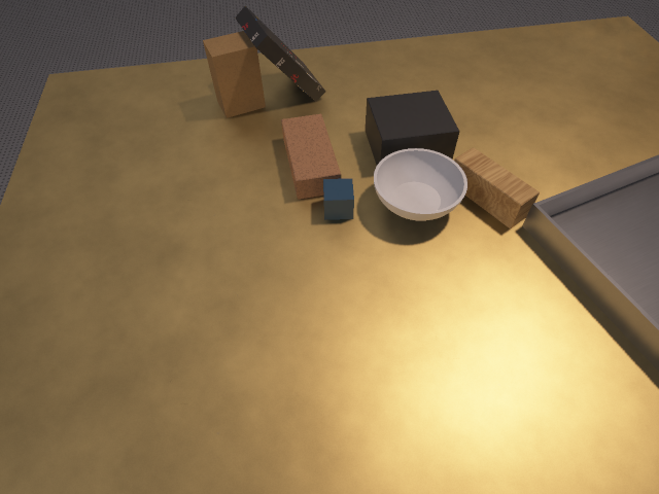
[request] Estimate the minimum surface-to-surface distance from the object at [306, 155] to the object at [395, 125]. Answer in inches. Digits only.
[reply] 1.9
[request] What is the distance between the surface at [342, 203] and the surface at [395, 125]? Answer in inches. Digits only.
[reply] 4.5
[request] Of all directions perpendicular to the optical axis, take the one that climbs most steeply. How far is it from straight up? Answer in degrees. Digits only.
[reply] 53
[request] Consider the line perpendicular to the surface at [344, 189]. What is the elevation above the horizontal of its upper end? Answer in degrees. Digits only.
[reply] 90
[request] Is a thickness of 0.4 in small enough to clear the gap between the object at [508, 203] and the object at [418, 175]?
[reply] No.
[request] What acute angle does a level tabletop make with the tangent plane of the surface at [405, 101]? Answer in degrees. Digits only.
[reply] 0
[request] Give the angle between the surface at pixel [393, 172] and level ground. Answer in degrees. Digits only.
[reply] 53
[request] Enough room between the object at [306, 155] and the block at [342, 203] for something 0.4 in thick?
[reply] No.
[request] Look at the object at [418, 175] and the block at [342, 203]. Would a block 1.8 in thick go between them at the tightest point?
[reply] No.
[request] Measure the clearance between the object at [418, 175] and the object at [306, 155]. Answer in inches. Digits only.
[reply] 1.4
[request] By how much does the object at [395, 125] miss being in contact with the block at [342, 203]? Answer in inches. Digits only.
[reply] 2.0
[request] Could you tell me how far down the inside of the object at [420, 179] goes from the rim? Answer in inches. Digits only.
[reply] 1.1
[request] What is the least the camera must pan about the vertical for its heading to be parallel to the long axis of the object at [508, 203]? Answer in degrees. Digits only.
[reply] 37
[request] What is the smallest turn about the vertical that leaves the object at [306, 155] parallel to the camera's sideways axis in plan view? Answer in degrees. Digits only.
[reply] 78
